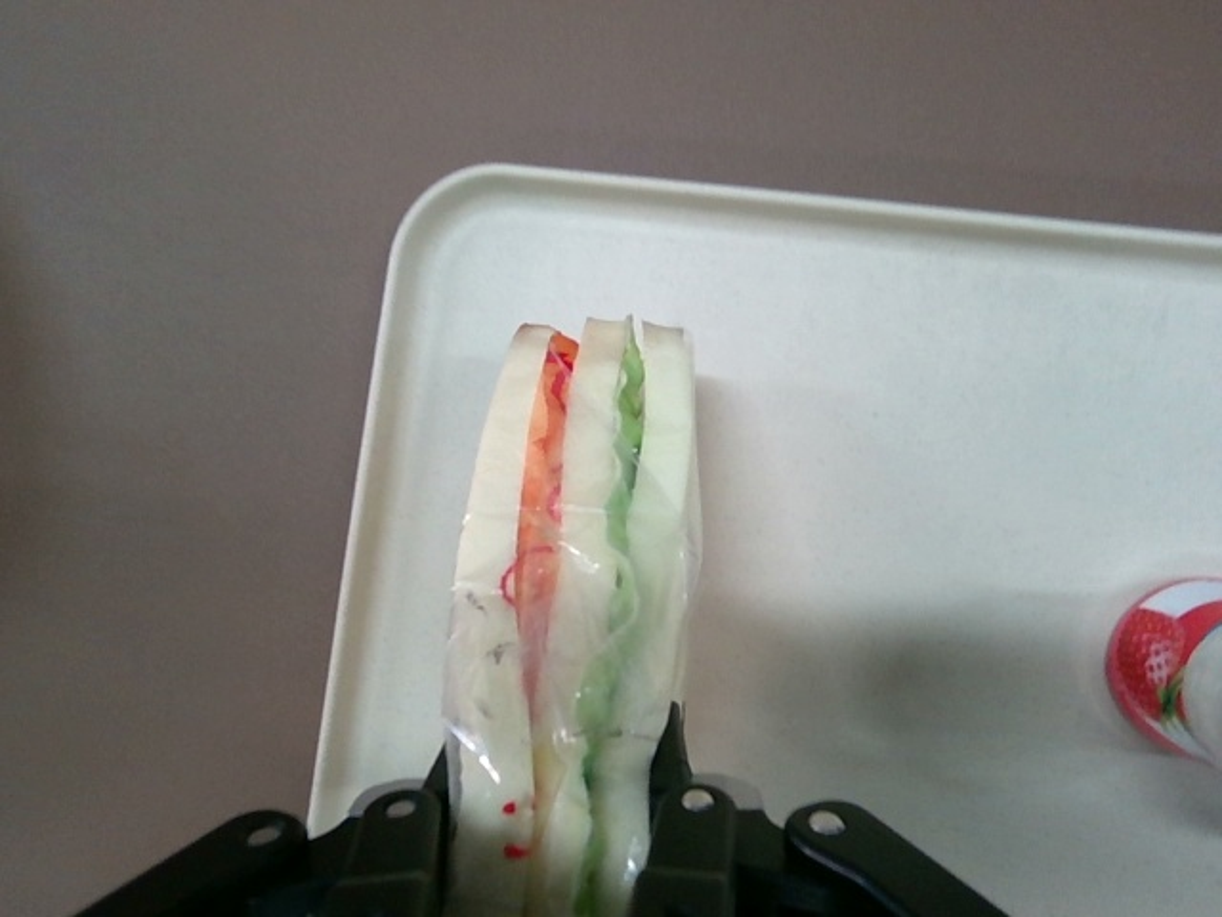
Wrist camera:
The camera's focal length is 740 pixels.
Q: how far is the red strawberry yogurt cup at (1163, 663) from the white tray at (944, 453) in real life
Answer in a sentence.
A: Going straight from the white tray at (944, 453) to the red strawberry yogurt cup at (1163, 663) covers 75 mm.
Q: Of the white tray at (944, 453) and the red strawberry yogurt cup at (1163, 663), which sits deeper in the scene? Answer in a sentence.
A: Looking at the white tray at (944, 453) and the red strawberry yogurt cup at (1163, 663), the one further back is the white tray.
